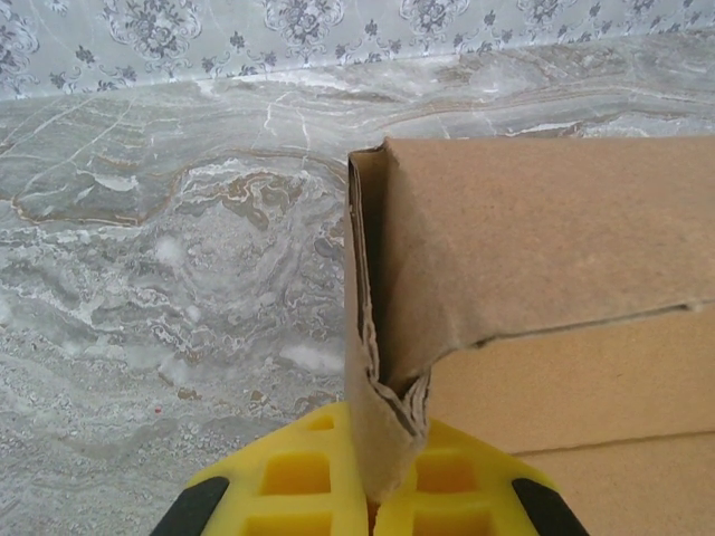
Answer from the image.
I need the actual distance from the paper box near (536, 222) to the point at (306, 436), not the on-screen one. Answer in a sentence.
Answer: Between the paper box near (536, 222) and the point at (306, 436), the distance is 55mm.
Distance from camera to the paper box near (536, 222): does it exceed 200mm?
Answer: No.
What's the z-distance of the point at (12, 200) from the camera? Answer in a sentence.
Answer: The point at (12, 200) appears at a camera distance of 273mm.
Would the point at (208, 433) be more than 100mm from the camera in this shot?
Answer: Yes.
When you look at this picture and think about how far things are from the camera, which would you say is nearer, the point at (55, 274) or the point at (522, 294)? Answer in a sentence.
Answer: For the point at (55, 274) versus the point at (522, 294), closer to the camera is the point at (522, 294).
